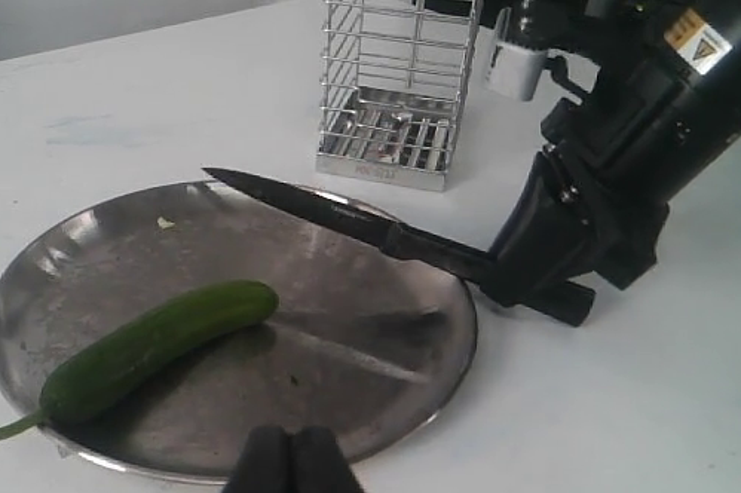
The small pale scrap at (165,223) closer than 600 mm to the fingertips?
Yes.
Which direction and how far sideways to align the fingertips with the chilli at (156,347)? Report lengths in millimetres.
62 mm left.
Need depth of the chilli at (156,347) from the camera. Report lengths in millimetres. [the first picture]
355 mm.
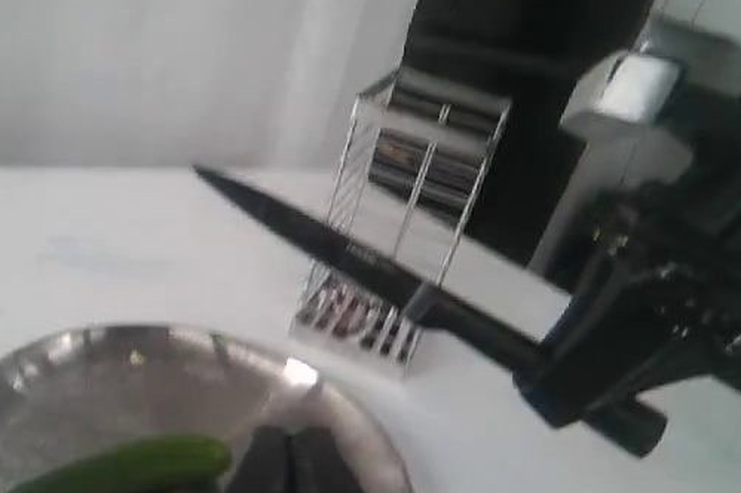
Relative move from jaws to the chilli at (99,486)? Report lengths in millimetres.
91 mm left, 147 mm down and 202 mm forward.
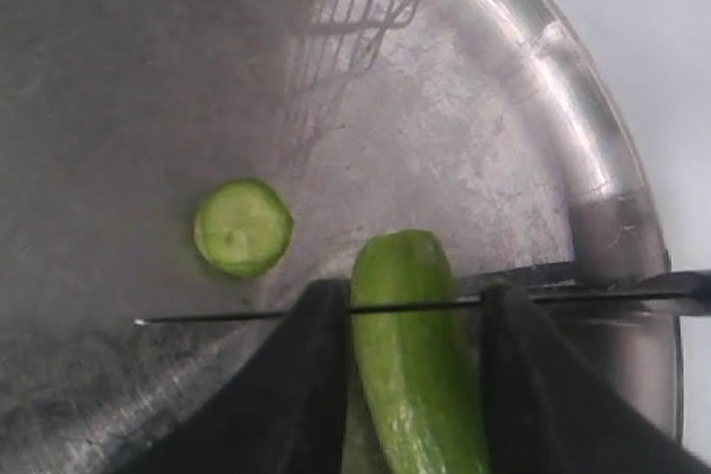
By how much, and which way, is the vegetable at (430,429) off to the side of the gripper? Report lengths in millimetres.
3 mm right.
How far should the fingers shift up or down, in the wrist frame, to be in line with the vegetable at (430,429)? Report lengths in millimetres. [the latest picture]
27 mm down.
